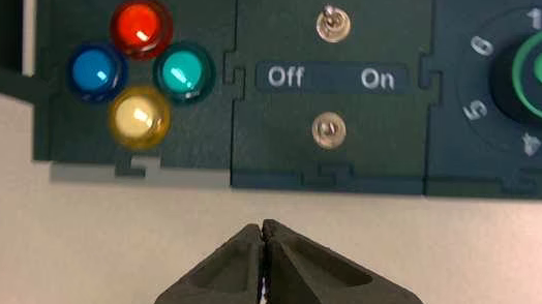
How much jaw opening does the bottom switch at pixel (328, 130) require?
0.7 inches

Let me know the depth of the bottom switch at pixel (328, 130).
8.8 inches

